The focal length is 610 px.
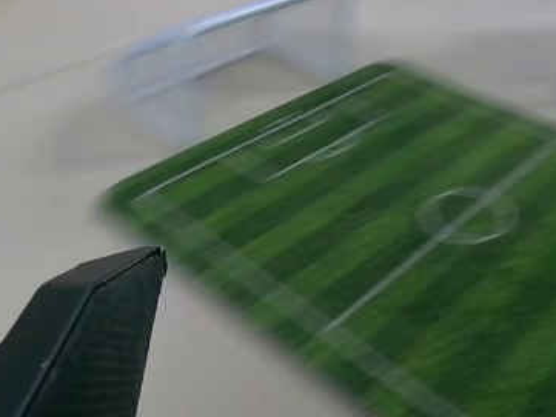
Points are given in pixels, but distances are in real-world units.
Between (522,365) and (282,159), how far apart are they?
0.460 ft

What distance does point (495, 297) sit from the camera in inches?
7.98

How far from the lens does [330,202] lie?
0.819 ft

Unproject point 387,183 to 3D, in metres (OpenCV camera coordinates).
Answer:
(0.047, -0.011, 0.259)

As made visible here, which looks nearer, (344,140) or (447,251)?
(447,251)

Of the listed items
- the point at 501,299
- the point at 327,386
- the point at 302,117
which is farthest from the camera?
the point at 302,117

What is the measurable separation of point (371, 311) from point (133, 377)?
125 mm

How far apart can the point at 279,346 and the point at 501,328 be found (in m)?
0.07

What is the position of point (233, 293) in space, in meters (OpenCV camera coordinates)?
(-0.015, 0.029, 0.210)

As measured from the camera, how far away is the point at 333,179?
0.863ft

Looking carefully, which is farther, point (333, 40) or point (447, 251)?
point (333, 40)

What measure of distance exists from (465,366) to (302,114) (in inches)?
6.57

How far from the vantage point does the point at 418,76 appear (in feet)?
1.13

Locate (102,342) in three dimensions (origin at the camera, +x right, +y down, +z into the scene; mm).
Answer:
(-21, 16, 75)

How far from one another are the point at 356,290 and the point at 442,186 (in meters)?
0.08

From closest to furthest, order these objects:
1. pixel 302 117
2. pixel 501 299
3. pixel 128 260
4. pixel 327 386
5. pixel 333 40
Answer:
pixel 128 260 → pixel 327 386 → pixel 501 299 → pixel 302 117 → pixel 333 40

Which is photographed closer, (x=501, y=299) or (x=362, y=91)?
(x=501, y=299)

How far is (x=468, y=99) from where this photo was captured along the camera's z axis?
1.056 ft

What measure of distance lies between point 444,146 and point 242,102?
109mm

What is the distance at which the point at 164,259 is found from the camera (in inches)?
4.07

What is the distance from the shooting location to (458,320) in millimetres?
195

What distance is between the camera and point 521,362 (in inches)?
7.07

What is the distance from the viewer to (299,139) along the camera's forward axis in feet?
0.95
